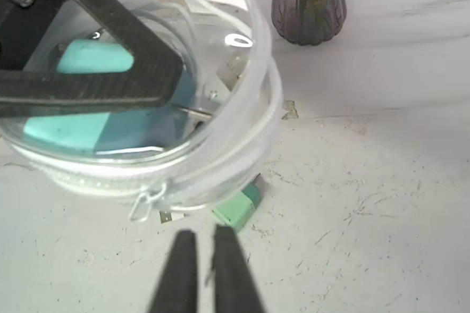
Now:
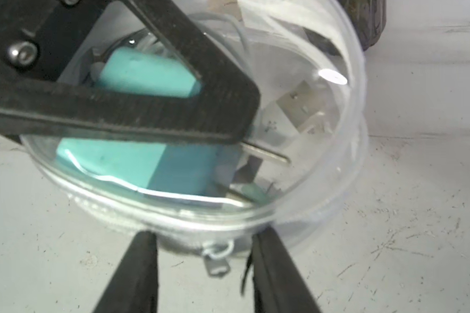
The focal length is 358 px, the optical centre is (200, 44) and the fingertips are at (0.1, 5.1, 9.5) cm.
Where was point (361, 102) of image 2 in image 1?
[267, 55]
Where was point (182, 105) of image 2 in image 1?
[117, 78]
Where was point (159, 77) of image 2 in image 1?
[103, 59]
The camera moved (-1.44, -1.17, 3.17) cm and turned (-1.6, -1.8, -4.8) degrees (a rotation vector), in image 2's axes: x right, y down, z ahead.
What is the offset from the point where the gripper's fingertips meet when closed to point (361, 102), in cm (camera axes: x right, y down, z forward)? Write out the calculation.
In image 1: (267, 55)
Lens distortion: small
With the camera's turn undone = (267, 55) rotated by (1.6, 1.8, 4.8) degrees = (278, 51)
Parallax in x = 278 - 361 = -83 px
Pixels from centre = 278 - 200 = 78 px
Depth = (focal length * move right - pixels from centre * move ahead) / parallax = (358 * (-1.44) - 78 * 3.17) / (-83) = (-515.52 - 247.26) / (-83) = -762.78 / (-83) = 9.2 cm
Right of the camera = (x - centre x) * depth / focal length = (361 - 200) * 9.2 / 358 = 4.1 cm
Down from the camera = (y - centre y) * depth / focal length = (102 - 44) * 9.2 / 358 = 1.5 cm
Offset = (right, down, depth) - fingertips = (4.1, 1.5, 9.2) - (0.1, 5.1, 9.5) = (4.0, -3.6, -0.3) cm
If I closed now, would that point be between the fingertips? no
